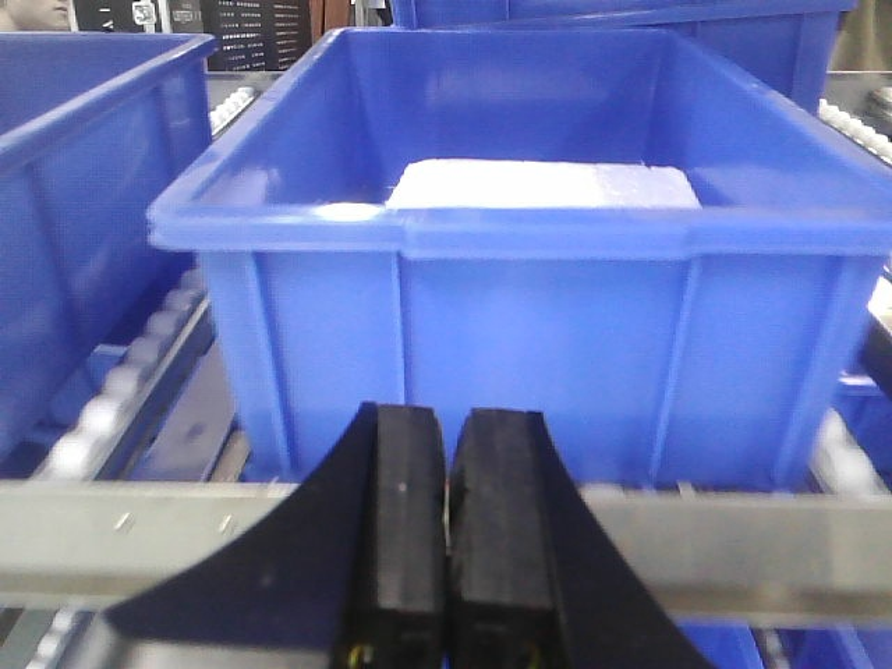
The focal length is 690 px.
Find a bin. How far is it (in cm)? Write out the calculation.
Pixel: (679, 342)
Endpoints: (165, 247), (881, 263)
Size in pixels = √((881 − 165)² + (263 − 247)²) = 716 px
True size ≈ 32.8 cm
Depth = focal length × true size / size in pixels = 690 × 32.8 / 716 = 31.6 cm
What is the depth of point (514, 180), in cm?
58.5
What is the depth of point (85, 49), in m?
0.698
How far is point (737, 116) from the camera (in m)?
0.497
